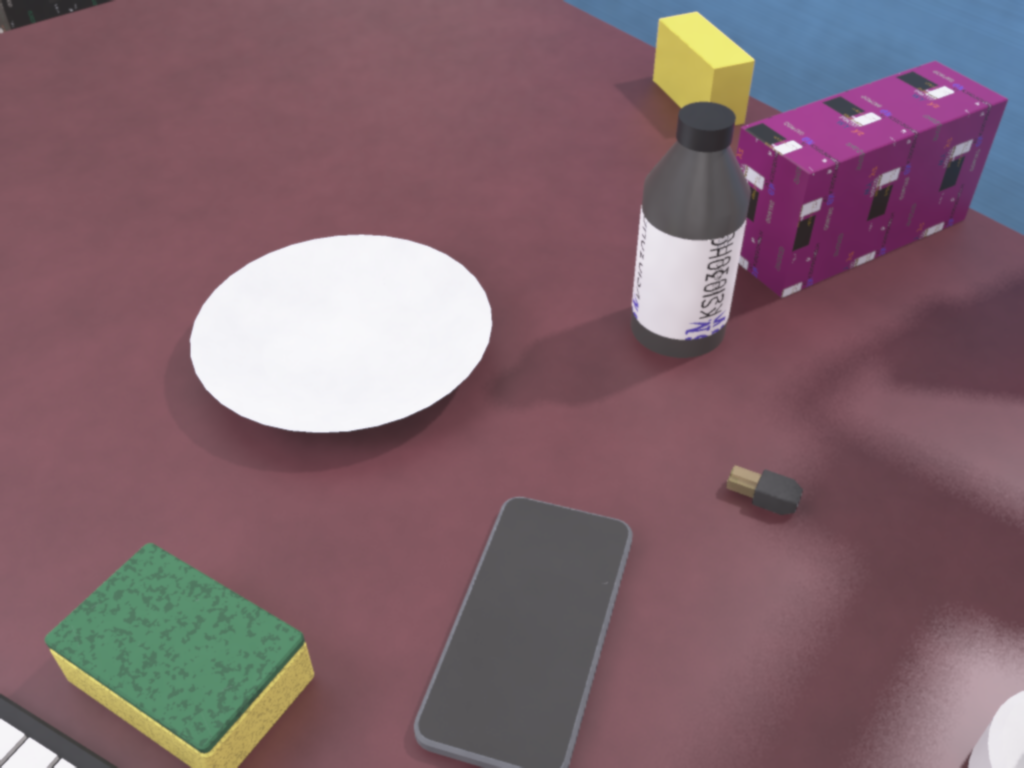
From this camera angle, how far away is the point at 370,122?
0.82 meters

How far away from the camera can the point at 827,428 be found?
57.7cm

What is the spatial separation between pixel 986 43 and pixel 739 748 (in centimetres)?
75.5

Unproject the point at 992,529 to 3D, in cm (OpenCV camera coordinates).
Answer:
(24.7, 7.5, 52.5)

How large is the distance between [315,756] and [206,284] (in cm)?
34.6

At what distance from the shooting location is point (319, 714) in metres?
0.46

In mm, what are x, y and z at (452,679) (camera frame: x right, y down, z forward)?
(-27, 132, 458)

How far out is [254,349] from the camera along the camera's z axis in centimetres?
61.9

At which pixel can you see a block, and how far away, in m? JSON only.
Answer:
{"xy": [701, 64], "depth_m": 0.786}

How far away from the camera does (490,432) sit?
0.58 meters

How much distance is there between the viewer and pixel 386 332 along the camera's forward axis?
63.3 cm

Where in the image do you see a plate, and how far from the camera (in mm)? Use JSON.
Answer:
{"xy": [341, 333], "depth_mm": 632}

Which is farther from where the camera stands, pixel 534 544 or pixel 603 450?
pixel 603 450

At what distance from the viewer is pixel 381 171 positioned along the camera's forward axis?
30.35 inches

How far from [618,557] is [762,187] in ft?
0.87

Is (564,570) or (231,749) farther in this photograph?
(564,570)

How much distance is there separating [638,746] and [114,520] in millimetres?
290

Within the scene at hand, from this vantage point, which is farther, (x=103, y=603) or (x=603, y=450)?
(x=603, y=450)

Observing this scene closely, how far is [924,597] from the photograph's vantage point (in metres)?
0.50
